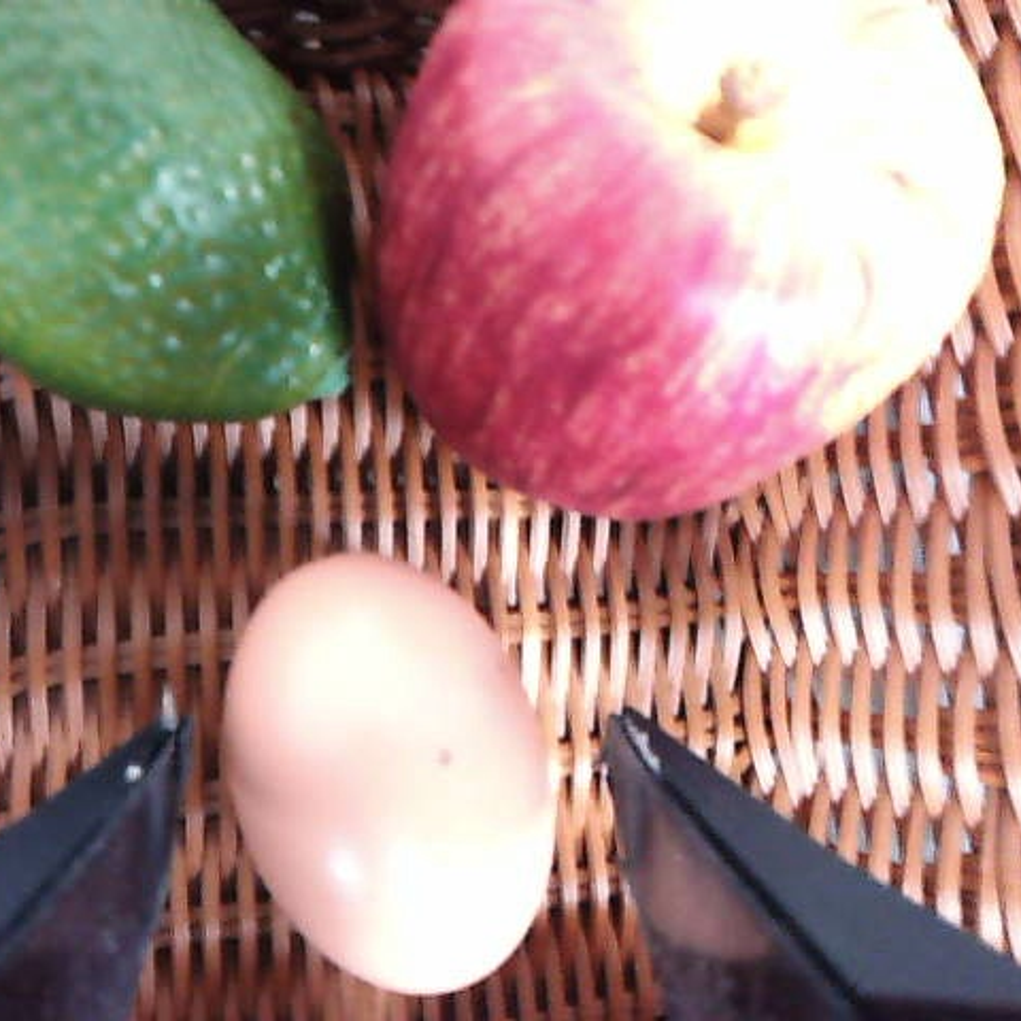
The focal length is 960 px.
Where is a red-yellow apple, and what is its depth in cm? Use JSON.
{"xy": [685, 228], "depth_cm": 9.3}
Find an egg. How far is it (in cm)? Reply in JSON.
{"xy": [388, 754], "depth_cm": 11.8}
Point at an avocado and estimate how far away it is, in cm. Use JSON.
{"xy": [109, 186], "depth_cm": 10.4}
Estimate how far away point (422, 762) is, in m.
0.119
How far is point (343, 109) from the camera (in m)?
0.158
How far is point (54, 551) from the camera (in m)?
0.150
